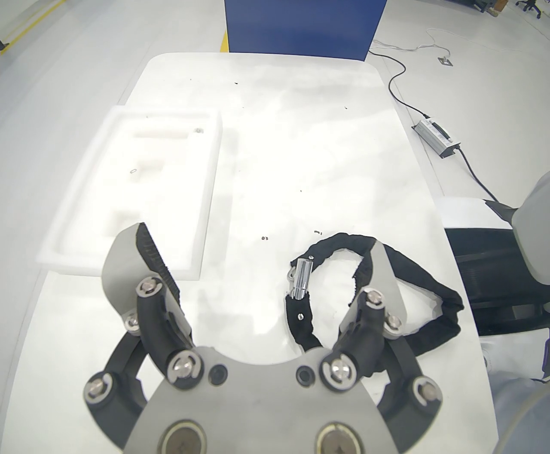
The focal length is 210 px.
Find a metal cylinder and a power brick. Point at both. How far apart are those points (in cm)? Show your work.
Metal cylinder: at (300, 277), depth ~ 24.7 cm
Power brick: at (435, 137), depth ~ 118.9 cm
Offset across the image ~ 117.9 cm
Depth offset = 118.9 - 24.7 = 94.2 cm
Distance = sqrt(offset across the image**2 + depth offset**2) = sqrt(117.9**2 + 94.2**2) = 150.9 cm
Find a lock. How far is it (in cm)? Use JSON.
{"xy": [298, 321], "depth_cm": 24.0}
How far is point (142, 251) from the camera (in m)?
0.09
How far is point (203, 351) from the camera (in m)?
0.06
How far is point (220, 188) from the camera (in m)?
0.34
